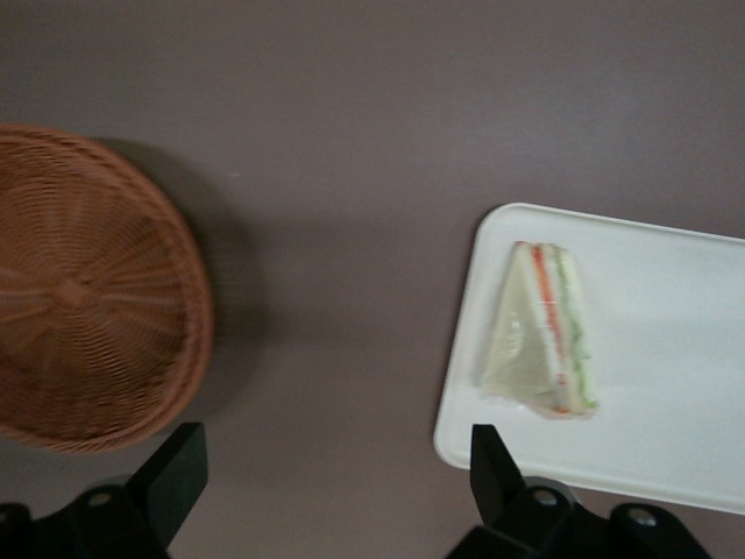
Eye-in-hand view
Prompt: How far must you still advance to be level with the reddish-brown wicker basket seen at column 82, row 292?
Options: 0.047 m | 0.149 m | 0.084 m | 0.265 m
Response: 0.265 m

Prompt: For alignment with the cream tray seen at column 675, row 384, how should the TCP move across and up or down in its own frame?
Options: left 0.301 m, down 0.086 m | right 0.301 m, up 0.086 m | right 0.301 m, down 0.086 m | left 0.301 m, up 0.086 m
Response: right 0.301 m, down 0.086 m

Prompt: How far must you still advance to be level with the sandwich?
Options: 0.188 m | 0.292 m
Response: 0.188 m

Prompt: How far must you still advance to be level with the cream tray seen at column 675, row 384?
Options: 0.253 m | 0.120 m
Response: 0.253 m

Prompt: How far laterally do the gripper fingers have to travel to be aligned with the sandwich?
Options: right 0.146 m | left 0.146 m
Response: right 0.146 m

